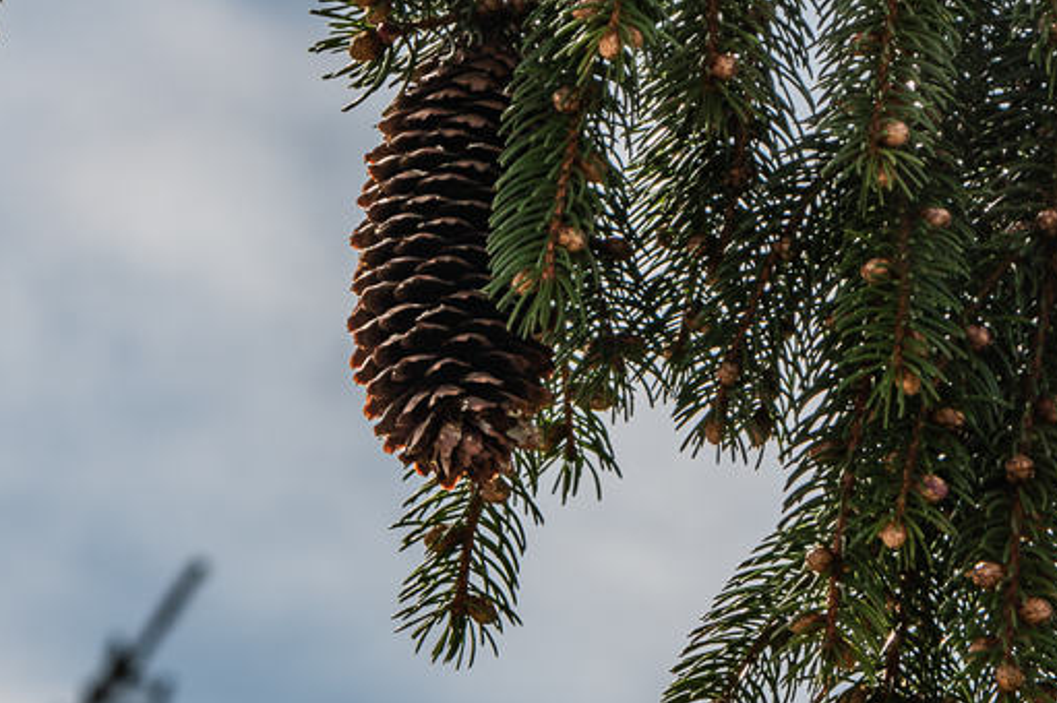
[request] The length of the hanging pine cone @ 439,282 is what, in cm? Reply in plain English.
[reply] Roughly 11.5 centimeters at its longest.
[request] Distance of the hanging pine cone @ 439,282 from the lens, in cm? Reply in plain English.
[reply] Maybe 71.9 centimeters.
